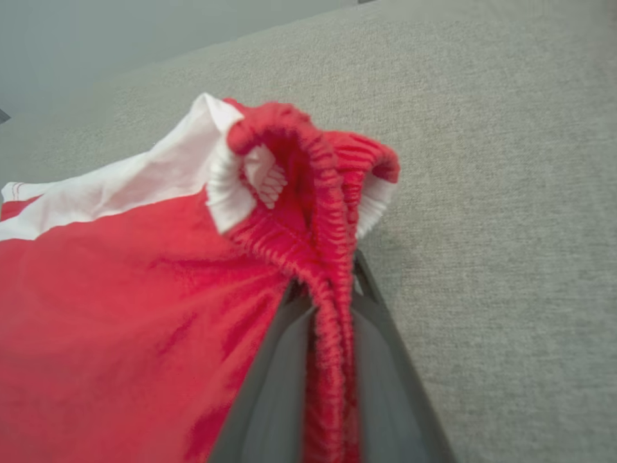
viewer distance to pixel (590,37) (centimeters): 17
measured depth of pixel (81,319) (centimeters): 16
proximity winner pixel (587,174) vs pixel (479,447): pixel (479,447)
